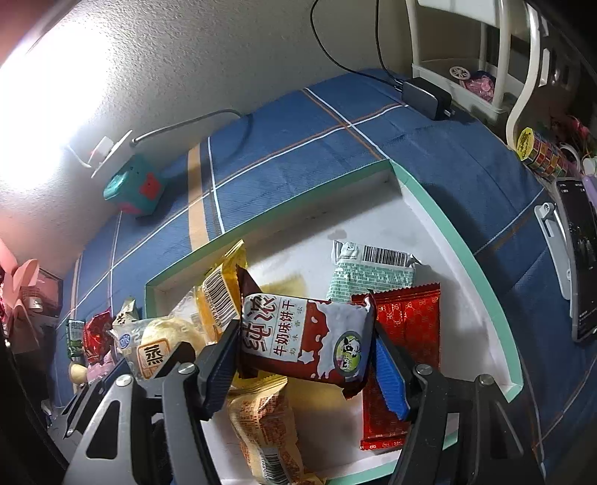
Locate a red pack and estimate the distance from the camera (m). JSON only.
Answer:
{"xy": [406, 335], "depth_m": 0.131}

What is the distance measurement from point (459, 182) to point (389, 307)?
6.67 inches

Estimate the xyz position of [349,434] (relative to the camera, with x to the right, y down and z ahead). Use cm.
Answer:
(3.7, 13.4, 14.0)

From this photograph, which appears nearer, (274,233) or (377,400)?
(377,400)

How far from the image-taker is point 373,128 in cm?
25.1

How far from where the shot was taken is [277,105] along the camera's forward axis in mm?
331

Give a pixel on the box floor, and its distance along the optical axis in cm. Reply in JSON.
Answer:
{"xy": [392, 231], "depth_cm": 19.2}

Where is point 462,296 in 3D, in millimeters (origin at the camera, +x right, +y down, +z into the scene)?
(132, 28, 153)

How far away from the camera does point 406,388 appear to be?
6.4 cm

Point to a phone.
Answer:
(578, 257)

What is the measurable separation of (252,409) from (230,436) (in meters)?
0.075

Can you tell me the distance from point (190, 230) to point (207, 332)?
0.514 ft

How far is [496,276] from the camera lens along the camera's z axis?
15.0cm

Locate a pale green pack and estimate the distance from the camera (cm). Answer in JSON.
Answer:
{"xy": [373, 272], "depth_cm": 15.5}

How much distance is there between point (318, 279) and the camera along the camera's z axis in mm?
194

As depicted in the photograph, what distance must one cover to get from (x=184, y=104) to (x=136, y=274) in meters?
0.288

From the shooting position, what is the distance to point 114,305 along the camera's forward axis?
0.263 m

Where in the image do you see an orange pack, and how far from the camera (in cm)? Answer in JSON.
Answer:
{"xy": [269, 428], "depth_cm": 12.2}

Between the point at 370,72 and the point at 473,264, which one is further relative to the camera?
the point at 370,72

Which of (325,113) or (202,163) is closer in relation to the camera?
(325,113)

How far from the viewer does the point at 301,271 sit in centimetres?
20.2

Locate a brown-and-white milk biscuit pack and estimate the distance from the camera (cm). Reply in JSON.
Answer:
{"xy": [302, 335], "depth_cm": 10.2}

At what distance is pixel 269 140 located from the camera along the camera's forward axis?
0.291 m
